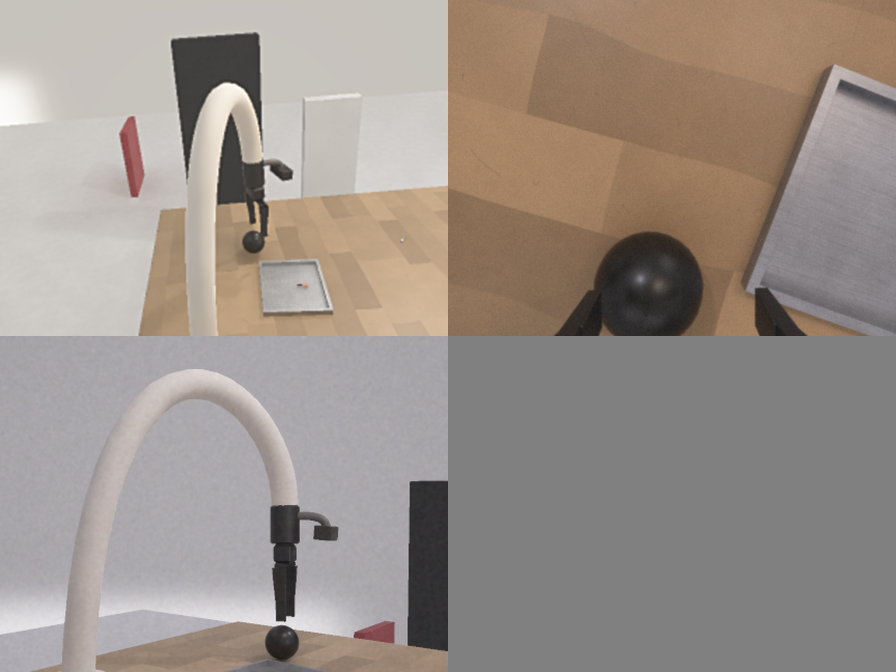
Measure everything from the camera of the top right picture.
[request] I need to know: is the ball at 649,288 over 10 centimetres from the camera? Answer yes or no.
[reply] yes
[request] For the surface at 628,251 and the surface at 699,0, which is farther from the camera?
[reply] the surface at 699,0
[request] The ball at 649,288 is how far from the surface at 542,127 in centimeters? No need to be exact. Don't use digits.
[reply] eleven centimetres
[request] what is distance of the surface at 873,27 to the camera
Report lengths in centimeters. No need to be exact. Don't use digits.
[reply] twenty centimetres
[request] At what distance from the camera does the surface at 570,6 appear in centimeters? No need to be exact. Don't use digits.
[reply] nineteen centimetres
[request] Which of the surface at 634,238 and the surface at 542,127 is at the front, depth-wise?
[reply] the surface at 634,238
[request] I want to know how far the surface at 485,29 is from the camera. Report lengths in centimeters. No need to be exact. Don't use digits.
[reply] nineteen centimetres
